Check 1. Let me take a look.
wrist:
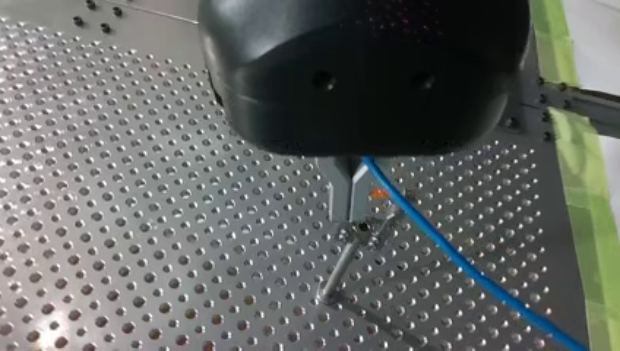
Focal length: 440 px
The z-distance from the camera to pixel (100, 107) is 42.9 centimeters.
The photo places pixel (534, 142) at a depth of 49.0 centimeters.
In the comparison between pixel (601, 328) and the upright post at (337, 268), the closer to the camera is the upright post at (337, 268).
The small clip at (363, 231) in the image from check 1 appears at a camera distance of 26.5 centimeters.
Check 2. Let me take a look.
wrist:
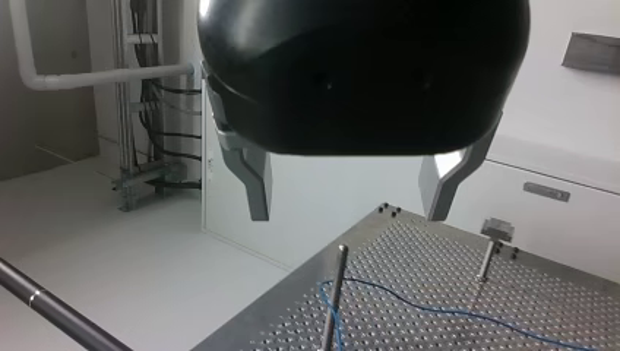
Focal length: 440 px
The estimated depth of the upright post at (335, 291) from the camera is 51.0 centimeters.
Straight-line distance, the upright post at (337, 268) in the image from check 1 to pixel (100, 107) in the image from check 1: 28.4 centimeters.
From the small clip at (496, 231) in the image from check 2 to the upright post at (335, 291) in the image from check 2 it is 30.4 centimeters.
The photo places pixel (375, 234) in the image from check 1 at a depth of 26.5 centimeters.
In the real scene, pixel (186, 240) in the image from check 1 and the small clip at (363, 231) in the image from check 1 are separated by 17.2 centimeters, point to point.
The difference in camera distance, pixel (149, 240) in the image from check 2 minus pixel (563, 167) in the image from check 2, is 70.0 centimeters.
